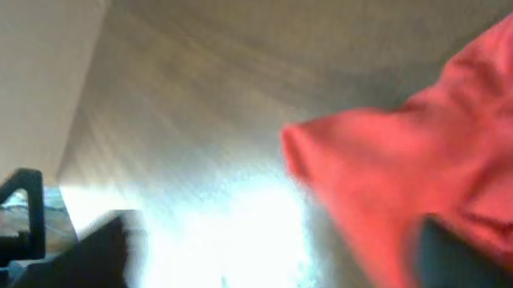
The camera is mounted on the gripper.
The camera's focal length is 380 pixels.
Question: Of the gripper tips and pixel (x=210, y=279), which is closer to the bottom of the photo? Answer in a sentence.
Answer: Pixel (x=210, y=279) is nearer the bottom of the photo than the gripper tips.

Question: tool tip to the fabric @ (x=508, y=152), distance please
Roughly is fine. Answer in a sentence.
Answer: The fabric @ (x=508, y=152) is located 16 centimeters from the end effector's fingertips.

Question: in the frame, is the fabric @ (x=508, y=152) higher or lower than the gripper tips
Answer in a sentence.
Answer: The fabric @ (x=508, y=152) is higher in the frame.

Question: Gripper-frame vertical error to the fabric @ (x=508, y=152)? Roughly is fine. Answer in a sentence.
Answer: For the arm to point straight at the fabric @ (x=508, y=152), its up/down shift in the gripper's own frame is 4 centimeters down.

